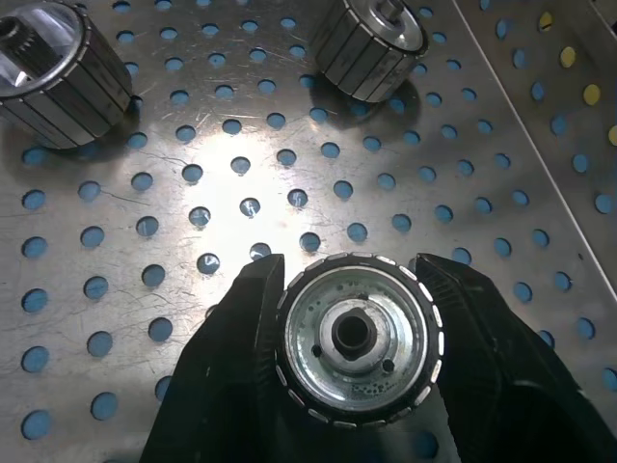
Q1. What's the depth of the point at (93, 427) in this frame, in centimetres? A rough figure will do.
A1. Around 9 centimetres.

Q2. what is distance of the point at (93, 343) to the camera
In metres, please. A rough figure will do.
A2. About 0.10 metres.

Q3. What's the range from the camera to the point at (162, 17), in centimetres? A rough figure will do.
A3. Maybe 14 centimetres.

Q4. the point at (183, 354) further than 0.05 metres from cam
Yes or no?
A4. yes

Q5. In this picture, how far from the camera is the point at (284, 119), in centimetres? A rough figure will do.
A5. Roughly 13 centimetres from the viewpoint.

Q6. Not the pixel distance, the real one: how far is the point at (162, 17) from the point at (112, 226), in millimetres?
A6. About 83 millimetres, straight-line.

